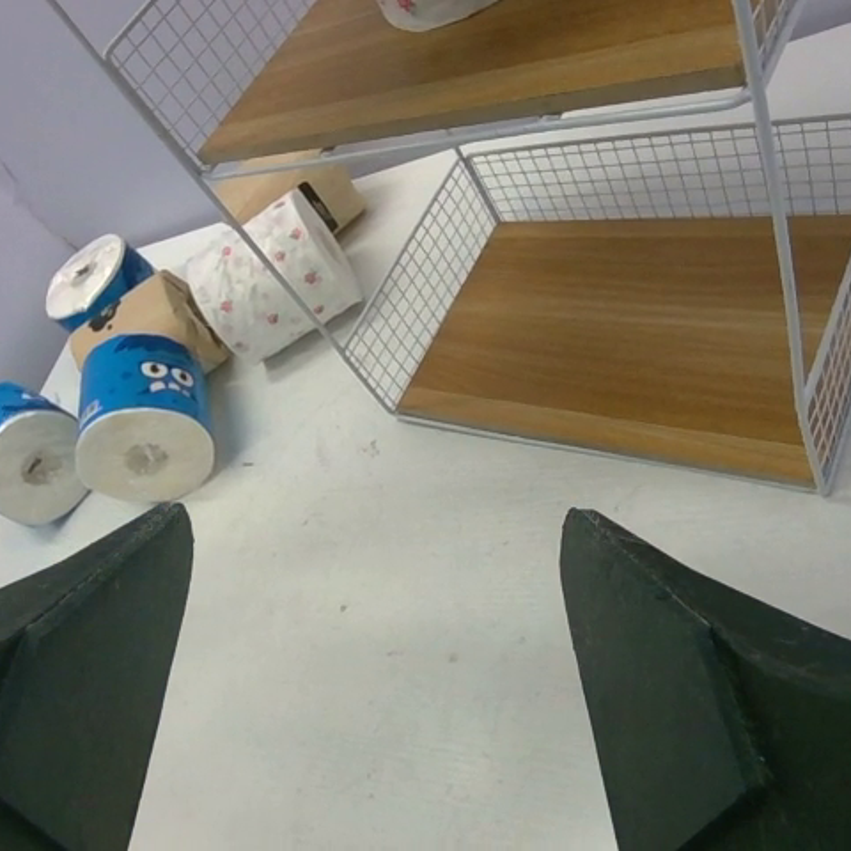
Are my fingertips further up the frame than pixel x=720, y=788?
Yes
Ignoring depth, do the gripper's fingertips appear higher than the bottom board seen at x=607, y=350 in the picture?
No
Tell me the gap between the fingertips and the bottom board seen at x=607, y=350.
Approx. 39.6 cm
